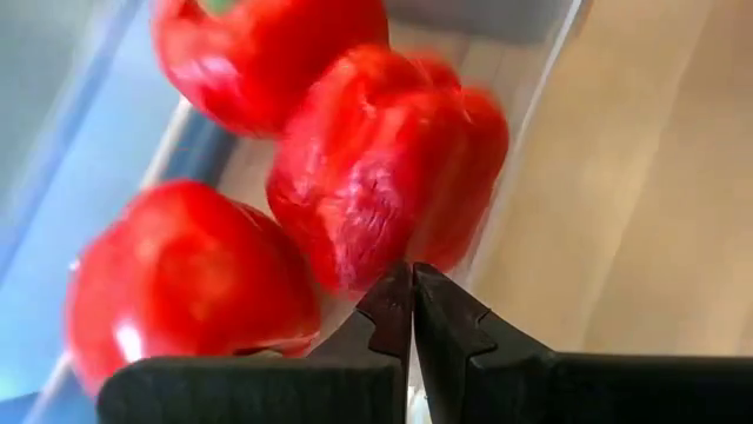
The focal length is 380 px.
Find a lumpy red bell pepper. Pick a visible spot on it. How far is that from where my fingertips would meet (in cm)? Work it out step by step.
Where the fingertips would meet: at (414, 282), depth: about 11.0 cm
Lumpy red bell pepper: at (391, 158), depth: about 10.0 cm
Forward = object depth - fingertip depth = 10.0 - 11.0 = -1.0 cm
Right of the fingertips: about -0.7 cm
Down from the fingertips: about -3.4 cm
Total distance = sqrt(forward^2 + right^2 + down^2) = sqrt((-1.0)^2 + (-0.7)^2 + (-3.4)^2) = 3.6 cm
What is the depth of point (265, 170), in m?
0.190
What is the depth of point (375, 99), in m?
0.108
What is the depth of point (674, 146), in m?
0.151
